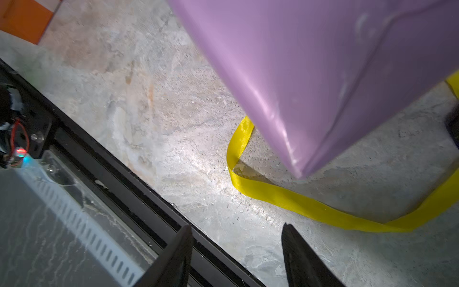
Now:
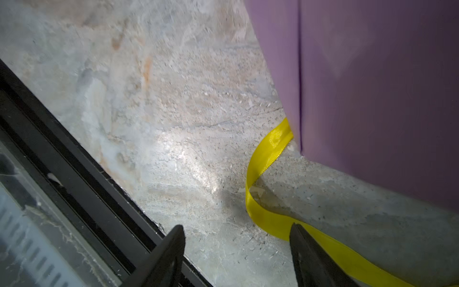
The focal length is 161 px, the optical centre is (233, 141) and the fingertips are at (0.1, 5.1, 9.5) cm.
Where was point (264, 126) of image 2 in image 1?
[237, 117]
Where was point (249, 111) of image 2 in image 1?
[225, 108]
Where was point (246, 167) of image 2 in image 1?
[227, 152]
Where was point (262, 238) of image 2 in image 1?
[248, 202]
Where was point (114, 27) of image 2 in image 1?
[125, 68]
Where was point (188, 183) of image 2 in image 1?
[189, 169]
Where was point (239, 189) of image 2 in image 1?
[225, 167]
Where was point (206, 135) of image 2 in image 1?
[197, 132]
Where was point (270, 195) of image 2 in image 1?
[248, 168]
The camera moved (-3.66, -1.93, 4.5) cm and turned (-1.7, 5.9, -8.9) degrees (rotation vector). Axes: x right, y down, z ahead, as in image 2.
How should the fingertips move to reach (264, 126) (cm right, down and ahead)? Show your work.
In image 1: (237, 117)
Lens distortion: small
Corrected for the turn = (237, 117) rotated by (1.7, -5.9, 8.9) degrees = (225, 112)
Disparity in x = 225 - 264 = -39 px
Pixels from centre = 225 - 233 = -8 px
Depth = (focal length * move right - pixels from centre * move ahead) / disparity = (161 * (-3.66) - (-8) * 4.5) / (-39) = (-589.26 - (-36)) / (-39) = -553.26 / (-39) = 14.2 cm
Right of the camera = (x - centre x) * depth / focal length = (264 - 233) * 14.2 / 161 = 2.7 cm
Down from the camera = (y - centre y) * depth / focal length = (126 - 141) * 14.2 / 161 = -1.3 cm
From the fingertips = (right, down, depth) - fingertips = (2.7, -1.3, 14.2) - (0.1, 5.1, 9.5) = (2.6, -6.4, 4.7) cm
Between the fingers? no
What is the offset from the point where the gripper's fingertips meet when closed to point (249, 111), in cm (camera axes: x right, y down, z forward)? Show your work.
In image 1: (225, 108)
Lens distortion: small
Corrected for the turn = (225, 108) rotated by (1.7, -5.9, 8.9) degrees = (214, 101)
Disparity in x = 214 - 249 = -35 px
Pixels from centre = 214 - 233 = -19 px
Depth = (focal length * move right - pixels from centre * move ahead) / disparity = (161 * (-3.66) - (-19) * 4.5) / (-35) = (-589.26 - (-85.5)) / (-35) = -503.76 / (-35) = 14.4 cm
Right of the camera ≈ 1.5 cm
Down from the camera ≈ -2.5 cm
From the fingertips = (right, down, depth) - fingertips = (1.5, -2.5, 14.4) - (0.1, 5.1, 9.5) = (1.4, -7.6, 4.9) cm
Between the fingers? no
